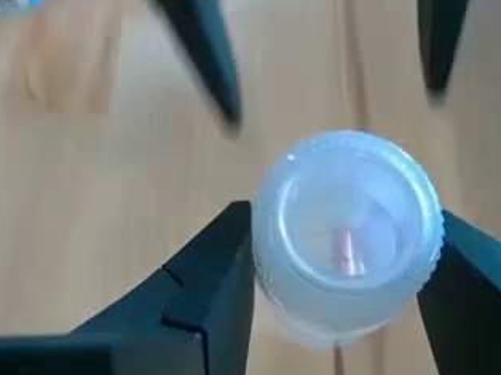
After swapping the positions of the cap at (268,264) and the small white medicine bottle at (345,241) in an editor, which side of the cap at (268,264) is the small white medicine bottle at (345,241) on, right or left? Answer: left
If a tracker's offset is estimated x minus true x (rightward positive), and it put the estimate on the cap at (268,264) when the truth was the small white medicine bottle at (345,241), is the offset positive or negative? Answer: negative
